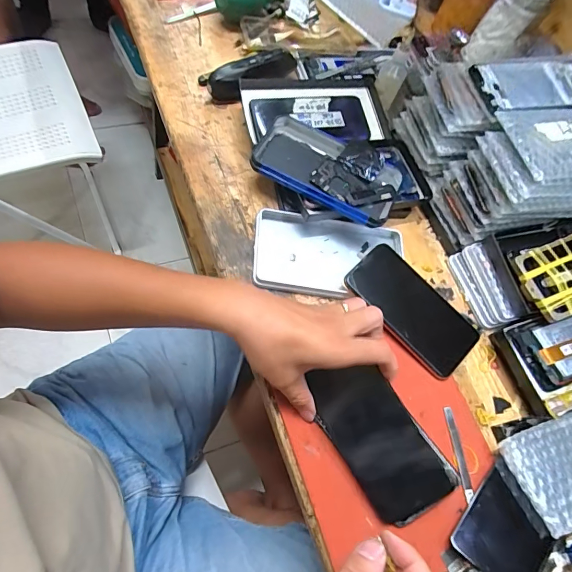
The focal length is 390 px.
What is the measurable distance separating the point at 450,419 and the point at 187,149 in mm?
441

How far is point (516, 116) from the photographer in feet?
1.516

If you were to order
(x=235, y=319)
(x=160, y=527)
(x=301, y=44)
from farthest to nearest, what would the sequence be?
1. (x=301, y=44)
2. (x=160, y=527)
3. (x=235, y=319)

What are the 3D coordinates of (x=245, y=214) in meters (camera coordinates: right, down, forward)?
(-0.054, -0.083, 0.480)

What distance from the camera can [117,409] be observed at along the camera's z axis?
46.4 cm

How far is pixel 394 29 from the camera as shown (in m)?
0.708

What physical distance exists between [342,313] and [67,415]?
1.147 ft

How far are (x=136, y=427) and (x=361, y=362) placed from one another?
0.312 metres

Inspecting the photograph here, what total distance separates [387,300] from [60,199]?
1.088 meters

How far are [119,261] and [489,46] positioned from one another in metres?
0.633

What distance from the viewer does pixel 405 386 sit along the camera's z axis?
1.382 ft

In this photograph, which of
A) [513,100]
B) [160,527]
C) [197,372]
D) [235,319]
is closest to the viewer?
[235,319]

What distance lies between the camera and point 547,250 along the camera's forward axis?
0.488 meters

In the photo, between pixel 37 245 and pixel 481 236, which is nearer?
pixel 37 245

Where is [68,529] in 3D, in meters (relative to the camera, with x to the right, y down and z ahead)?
(-0.189, 0.212, 0.290)

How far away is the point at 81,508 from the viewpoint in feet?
1.034

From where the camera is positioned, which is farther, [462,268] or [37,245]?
[462,268]

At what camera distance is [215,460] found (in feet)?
3.189

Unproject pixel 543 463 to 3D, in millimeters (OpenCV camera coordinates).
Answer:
(245, 175, 397)

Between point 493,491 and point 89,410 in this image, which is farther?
point 89,410

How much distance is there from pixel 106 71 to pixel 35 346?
0.885 meters

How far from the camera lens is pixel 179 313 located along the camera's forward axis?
0.314 meters

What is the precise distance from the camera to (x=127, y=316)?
1.076 ft
